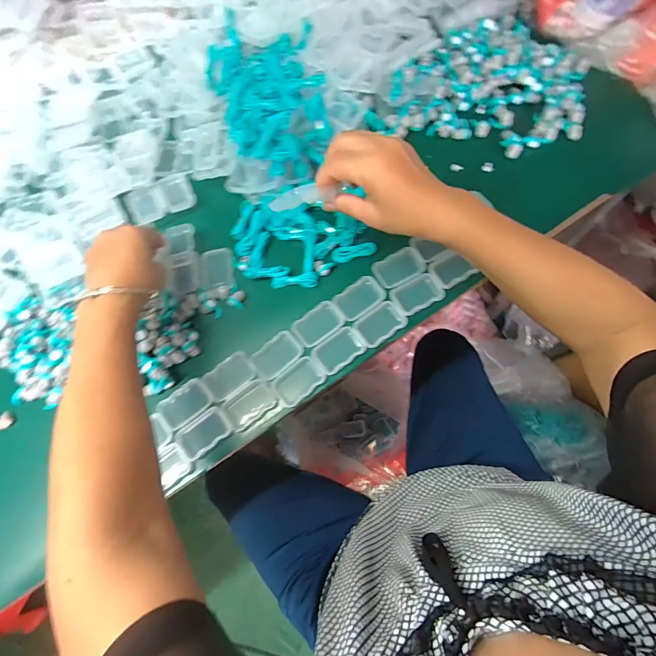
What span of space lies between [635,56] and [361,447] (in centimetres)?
82.5

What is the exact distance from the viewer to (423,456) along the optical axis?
551 millimetres

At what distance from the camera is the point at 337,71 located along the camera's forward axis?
493mm

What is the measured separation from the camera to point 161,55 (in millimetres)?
569

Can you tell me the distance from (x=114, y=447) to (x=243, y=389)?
0.516 feet

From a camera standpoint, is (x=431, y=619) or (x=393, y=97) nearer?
(x=431, y=619)

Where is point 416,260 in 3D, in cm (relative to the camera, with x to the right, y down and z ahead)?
(10.9, -8.0, 44.1)

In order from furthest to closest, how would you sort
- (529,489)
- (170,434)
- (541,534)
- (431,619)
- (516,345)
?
1. (516,345)
2. (170,434)
3. (529,489)
4. (541,534)
5. (431,619)

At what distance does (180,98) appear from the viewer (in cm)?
51.5

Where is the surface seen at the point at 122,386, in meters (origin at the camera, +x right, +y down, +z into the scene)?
(-0.158, 0.046, 0.282)

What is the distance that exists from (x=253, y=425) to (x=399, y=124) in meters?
0.434

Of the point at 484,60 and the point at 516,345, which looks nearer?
the point at 484,60

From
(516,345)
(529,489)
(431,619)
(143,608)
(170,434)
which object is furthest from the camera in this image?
(516,345)

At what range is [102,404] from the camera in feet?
0.859

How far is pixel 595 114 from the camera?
23.80 inches

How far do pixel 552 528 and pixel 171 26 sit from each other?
768 millimetres

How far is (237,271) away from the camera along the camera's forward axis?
0.450m

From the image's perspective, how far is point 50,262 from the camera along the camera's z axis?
458 mm

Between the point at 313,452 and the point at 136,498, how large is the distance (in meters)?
0.521

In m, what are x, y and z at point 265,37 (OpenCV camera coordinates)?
(-0.085, -0.400, 0.529)

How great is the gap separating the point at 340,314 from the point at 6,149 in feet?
1.679

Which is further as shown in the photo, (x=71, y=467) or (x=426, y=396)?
(x=426, y=396)

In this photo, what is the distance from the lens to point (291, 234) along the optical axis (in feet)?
1.508
